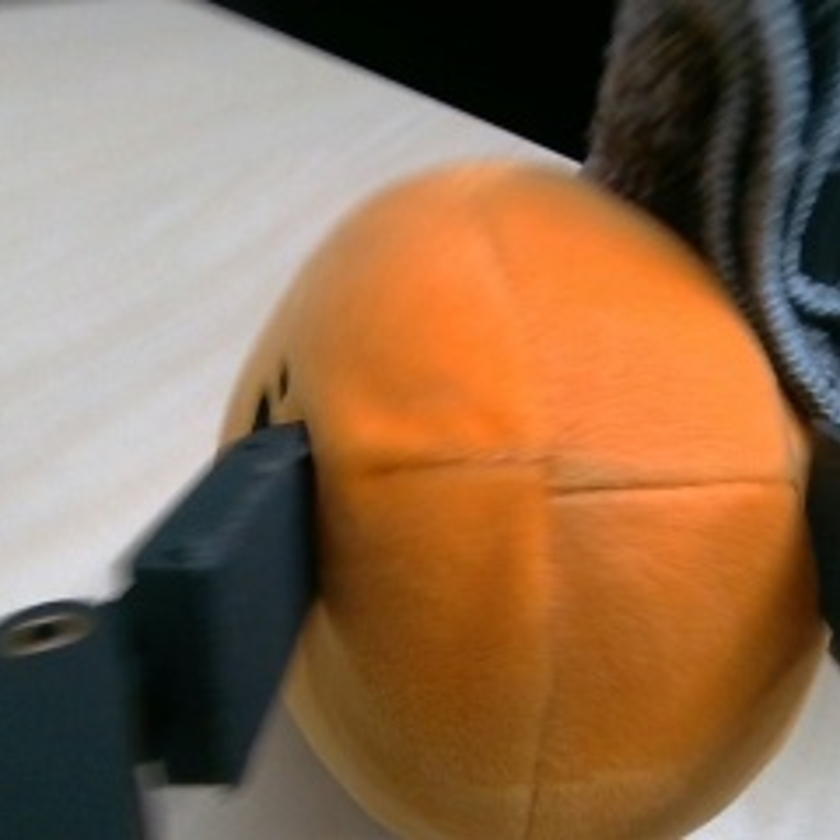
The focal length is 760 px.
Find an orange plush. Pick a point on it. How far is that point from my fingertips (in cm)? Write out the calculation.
Where the fingertips would meet: at (562, 463), depth ~ 11.2 cm
Orange plush: at (561, 638), depth ~ 8.0 cm
Forward = object depth - fingertip depth = 8.0 - 11.2 = -3.2 cm
Right of the fingertips ~ -0.3 cm
Down from the fingertips ~ 1.7 cm
Straight-line distance = sqrt(forward**2 + right**2 + down**2) = sqrt((-3.2)**2 + (-0.3)**2 + 1.7**2) = 3.6 cm
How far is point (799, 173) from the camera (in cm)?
10.7
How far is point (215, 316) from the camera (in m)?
0.281
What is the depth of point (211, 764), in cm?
6.9
